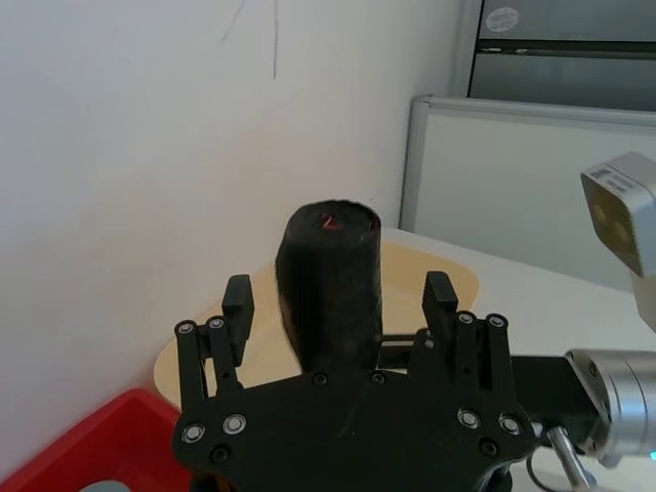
Is pixel [482, 202] or is pixel [322, 427] the farther one from the camera?
A) pixel [482, 202]
B) pixel [322, 427]
A

Report the depth value at pixel [459, 75].
A) 182 cm
B) 109 cm
B

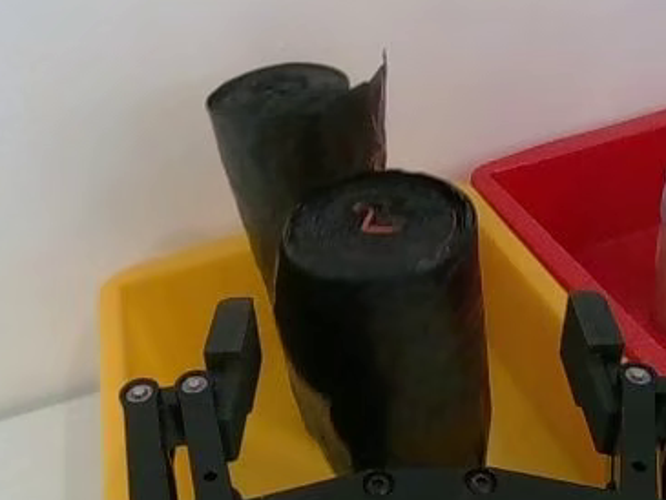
Is pixel [283, 274] or is the plain roll located at [285, 128] the farther one from the camera?
A) the plain roll located at [285, 128]
B) pixel [283, 274]
A

Report the depth value at pixel [524, 13].
A) 14 cm
B) 22 cm
C) 35 cm
D) 56 cm
C

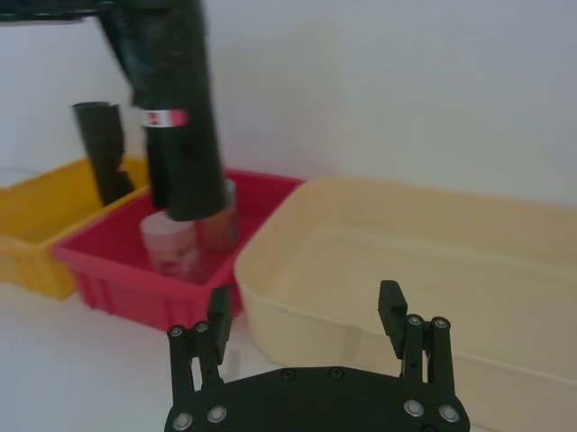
Is pixel [531, 366] or is pixel [105, 256] the farther one from the camera?
A) pixel [531, 366]
B) pixel [105, 256]
B

Report the depth value at pixel [105, 308].
A) 35 cm
B) 128 cm
C) 67 cm
D) 18 cm
A

